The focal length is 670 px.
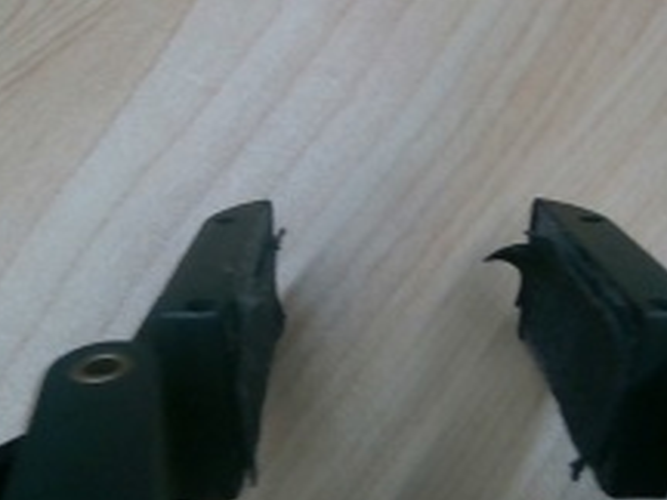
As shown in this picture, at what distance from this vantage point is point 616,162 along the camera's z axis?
0.394 feet

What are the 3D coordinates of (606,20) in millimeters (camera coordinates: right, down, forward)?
(55, -46, 133)

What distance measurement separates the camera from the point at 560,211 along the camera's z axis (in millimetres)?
94

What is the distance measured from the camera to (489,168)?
0.12 m

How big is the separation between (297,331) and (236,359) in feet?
0.12

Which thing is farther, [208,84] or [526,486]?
[208,84]

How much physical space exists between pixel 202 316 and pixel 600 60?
0.321ft

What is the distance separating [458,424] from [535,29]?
79mm

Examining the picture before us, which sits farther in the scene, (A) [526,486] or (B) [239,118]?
(B) [239,118]

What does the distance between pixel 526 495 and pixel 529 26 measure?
0.09 metres

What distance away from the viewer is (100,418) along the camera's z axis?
0.208ft

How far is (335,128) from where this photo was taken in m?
0.12

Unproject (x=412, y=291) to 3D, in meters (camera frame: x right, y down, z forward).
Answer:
(0.013, 0.007, 0.112)

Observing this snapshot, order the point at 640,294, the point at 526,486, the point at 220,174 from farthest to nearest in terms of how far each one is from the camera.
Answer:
1. the point at 220,174
2. the point at 526,486
3. the point at 640,294

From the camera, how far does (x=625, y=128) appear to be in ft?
0.40

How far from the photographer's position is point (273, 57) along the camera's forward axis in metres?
0.13

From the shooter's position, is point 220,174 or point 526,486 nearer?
point 526,486

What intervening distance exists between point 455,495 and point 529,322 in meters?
0.03

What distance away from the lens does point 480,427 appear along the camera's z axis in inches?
4.04

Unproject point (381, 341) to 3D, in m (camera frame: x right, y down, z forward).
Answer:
(0.008, 0.015, 0.108)

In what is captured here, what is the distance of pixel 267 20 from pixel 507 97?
0.163 feet

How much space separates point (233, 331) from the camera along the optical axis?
0.07 metres

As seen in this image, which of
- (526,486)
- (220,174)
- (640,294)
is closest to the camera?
(640,294)
